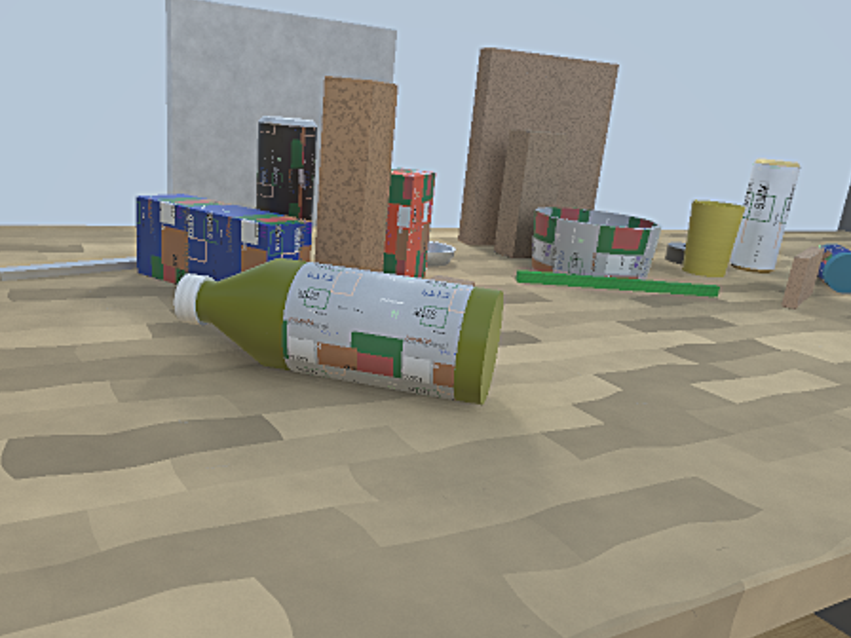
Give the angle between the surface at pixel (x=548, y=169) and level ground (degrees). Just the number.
90

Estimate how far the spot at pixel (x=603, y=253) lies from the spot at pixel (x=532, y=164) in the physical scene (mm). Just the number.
149

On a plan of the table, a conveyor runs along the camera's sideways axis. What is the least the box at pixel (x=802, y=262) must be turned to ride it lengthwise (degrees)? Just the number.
57

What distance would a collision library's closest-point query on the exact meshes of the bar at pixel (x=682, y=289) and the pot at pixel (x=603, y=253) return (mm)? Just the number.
9

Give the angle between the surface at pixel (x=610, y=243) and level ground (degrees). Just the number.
85

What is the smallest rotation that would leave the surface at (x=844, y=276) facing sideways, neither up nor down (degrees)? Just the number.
0

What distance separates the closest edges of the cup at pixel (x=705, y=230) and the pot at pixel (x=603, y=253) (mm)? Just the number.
72

